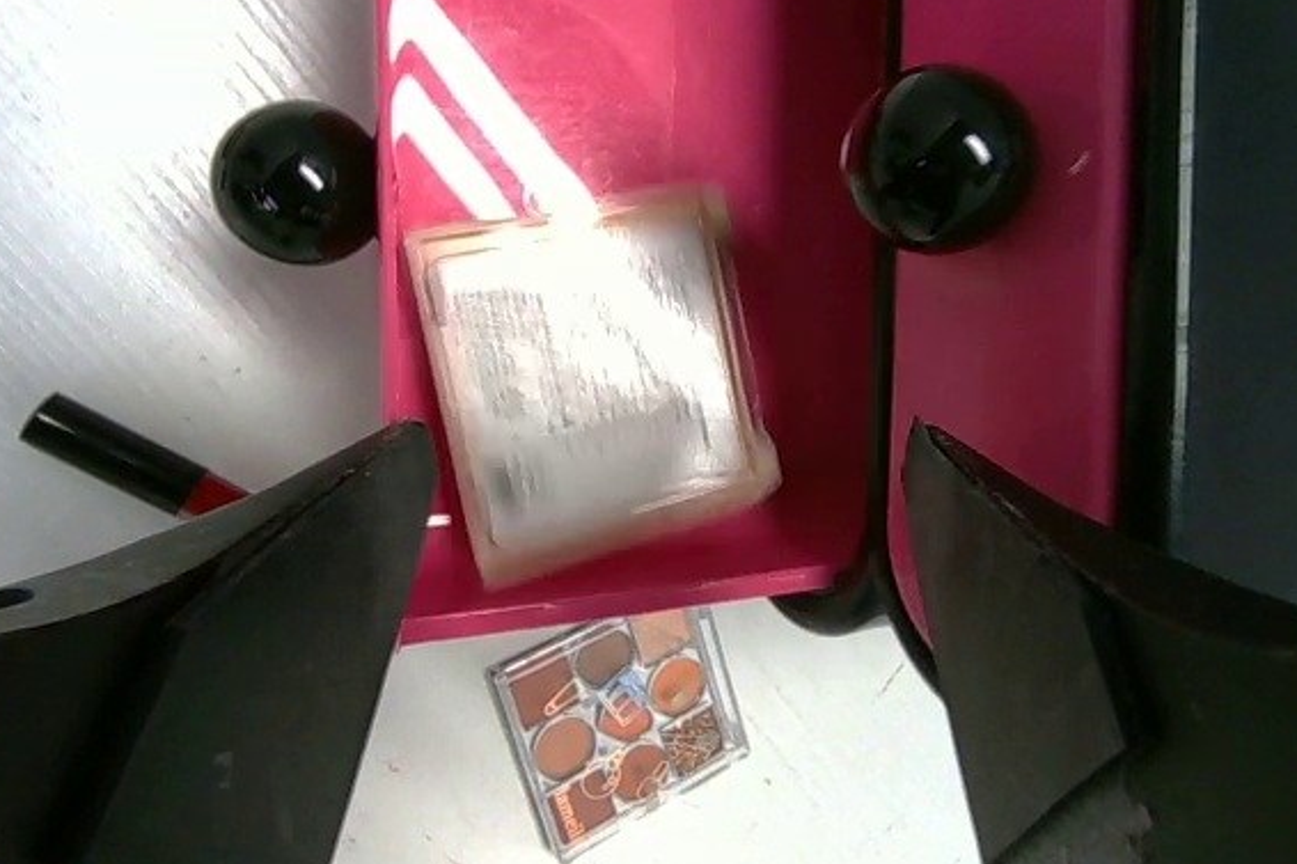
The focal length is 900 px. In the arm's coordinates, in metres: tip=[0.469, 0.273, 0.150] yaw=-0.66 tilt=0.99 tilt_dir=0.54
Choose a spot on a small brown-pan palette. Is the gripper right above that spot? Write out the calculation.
Small brown-pan palette: at (619, 713)
Spot straight below the gripper: (572, 423)
Error right in the image ≈ 0.050 m
Error up in the image ≈ -0.102 m
Image right, in the arm's axes = (cos(yaw), sin(yaw)) = (cos(-0.66), sin(-0.66)) = (0.790, -0.613)
Image up, in the arm's axes = (-sin(yaw), cos(yaw)) = (0.613, 0.790)
Move = error right × image right + error up × image up = 0.050 × (0.790, -0.613) + (-0.102) × (0.613, 0.790) = (-0.023, -0.111) m
Goal = tip + move = (0.469, 0.273) + (-0.023, -0.111) = (0.446, 0.162) m
Length of the move = √((-0.023)² + (-0.111)²) = 0.113 m
Lined up (within 0.02 m)? 0.113 ≥ 0.02, so no
